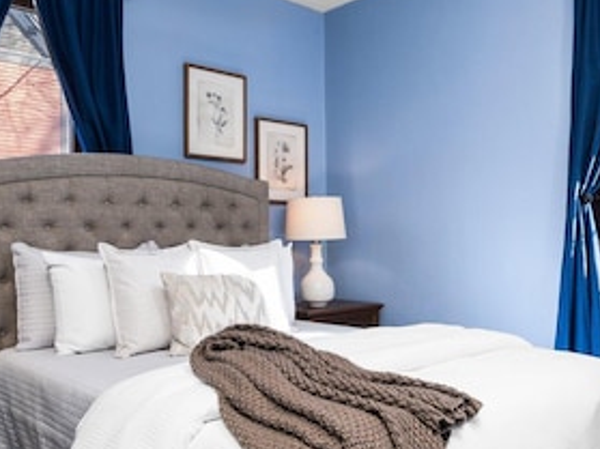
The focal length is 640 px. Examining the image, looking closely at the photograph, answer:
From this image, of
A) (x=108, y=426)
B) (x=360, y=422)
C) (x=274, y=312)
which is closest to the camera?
(x=360, y=422)

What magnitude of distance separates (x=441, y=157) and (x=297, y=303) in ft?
4.17

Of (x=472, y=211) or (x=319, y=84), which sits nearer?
(x=472, y=211)

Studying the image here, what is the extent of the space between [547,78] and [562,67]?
91 millimetres

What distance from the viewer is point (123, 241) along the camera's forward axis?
326cm

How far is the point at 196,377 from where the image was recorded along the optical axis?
1758 millimetres

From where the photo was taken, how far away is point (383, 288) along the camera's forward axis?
4188 mm

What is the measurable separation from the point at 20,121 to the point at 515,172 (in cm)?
260

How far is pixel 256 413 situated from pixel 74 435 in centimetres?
79

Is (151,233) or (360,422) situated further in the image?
(151,233)

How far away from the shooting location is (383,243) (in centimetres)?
419

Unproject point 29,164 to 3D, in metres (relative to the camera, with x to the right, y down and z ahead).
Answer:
(-1.26, -0.28, 3.00)

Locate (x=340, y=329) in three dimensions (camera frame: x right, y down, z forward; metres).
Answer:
(0.19, 0.49, 2.96)

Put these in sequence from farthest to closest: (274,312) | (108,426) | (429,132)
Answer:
(429,132)
(274,312)
(108,426)

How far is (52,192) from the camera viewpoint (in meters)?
3.05

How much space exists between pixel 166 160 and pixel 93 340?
127cm

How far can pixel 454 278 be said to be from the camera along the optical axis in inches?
149

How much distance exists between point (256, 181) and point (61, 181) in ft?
3.90

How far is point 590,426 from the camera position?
6.01 ft

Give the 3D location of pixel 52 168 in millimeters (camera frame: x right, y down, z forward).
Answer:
(-1176, -263, 3078)

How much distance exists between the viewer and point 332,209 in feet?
13.0

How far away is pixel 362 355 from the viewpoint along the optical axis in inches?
82.0
